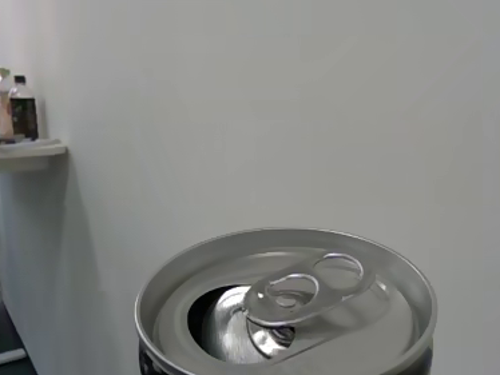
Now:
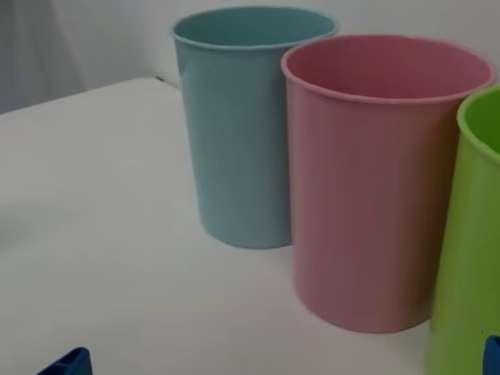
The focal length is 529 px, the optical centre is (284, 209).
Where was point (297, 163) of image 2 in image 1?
out of view
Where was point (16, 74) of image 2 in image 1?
[54, 307]
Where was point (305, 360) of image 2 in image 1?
out of view
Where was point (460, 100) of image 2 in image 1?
out of view
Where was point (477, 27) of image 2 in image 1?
out of view
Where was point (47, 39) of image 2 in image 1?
[86, 287]
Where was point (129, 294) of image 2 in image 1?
out of view
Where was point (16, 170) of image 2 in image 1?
out of view
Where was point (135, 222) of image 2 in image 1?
out of view
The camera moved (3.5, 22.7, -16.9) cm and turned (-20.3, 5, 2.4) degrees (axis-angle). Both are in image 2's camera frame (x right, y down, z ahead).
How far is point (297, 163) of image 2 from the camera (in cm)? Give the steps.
Same point in image 1: out of view, so can't triangulate
Depth ~ 42.3 cm
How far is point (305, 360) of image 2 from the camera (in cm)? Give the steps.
Same point in image 1: out of view, so can't triangulate
Depth ~ 44.3 cm
